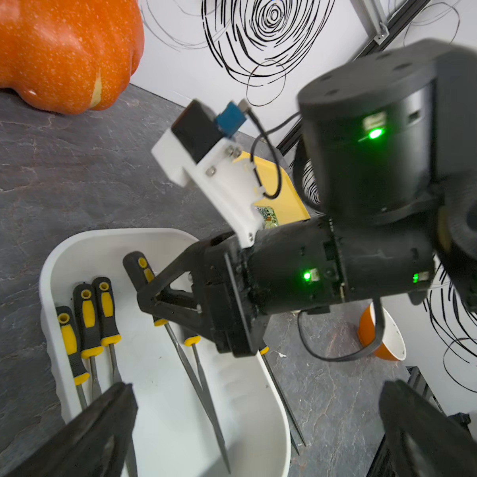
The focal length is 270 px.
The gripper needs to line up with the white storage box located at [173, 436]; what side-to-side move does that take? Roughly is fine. 8cm left
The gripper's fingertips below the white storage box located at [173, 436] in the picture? no
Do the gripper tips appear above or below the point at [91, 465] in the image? above
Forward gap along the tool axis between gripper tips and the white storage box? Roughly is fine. 8cm
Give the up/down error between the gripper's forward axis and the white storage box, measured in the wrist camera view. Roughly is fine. 17cm down
